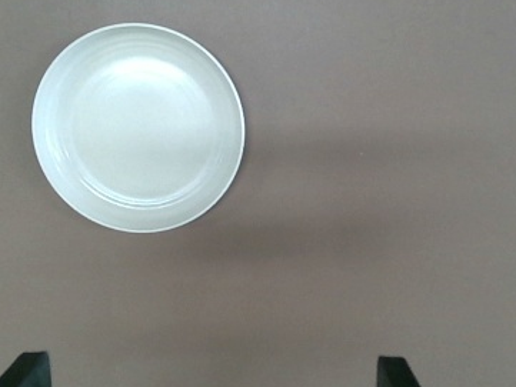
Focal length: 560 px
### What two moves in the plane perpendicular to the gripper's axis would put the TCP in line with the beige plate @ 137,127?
9.9 centimeters to the left and 5.3 centimeters up

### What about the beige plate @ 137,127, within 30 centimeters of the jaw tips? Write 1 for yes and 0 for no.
0

